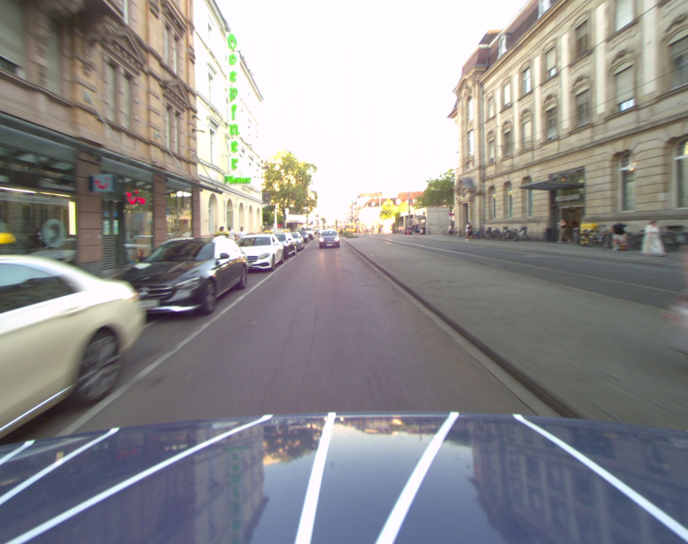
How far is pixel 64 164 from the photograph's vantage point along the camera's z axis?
9.09 meters

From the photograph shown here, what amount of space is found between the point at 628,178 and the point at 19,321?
90.3 ft

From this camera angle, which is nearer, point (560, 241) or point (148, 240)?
point (148, 240)

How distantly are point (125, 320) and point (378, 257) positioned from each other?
45.8 ft

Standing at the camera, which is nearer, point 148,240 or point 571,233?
point 148,240

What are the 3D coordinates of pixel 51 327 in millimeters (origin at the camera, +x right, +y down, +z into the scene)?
(-2423, 443, 2982)

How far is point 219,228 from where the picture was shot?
22.9 metres

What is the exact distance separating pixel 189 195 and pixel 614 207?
24298mm

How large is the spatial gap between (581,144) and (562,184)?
2.82 metres

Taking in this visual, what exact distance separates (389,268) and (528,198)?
80.1ft

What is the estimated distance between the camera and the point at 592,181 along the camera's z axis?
2318cm

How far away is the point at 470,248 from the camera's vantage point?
951 inches

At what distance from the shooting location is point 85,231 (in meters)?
10.00

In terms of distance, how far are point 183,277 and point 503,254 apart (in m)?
16.5

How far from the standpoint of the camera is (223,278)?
26.5 feet

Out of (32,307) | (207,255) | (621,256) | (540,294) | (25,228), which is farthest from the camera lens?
(621,256)

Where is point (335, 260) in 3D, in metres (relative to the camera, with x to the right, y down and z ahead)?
(-0.44, -0.64, 18.23)

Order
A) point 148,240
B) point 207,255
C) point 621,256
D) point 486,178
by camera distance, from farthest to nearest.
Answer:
point 486,178 → point 621,256 → point 148,240 → point 207,255

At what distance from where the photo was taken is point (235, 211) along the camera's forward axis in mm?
26978

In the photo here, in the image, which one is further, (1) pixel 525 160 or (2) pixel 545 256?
(1) pixel 525 160

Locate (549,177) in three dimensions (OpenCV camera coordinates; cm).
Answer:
(1570, -730, 2755)

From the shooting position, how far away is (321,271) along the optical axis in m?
14.2

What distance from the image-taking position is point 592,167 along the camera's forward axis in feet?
75.9
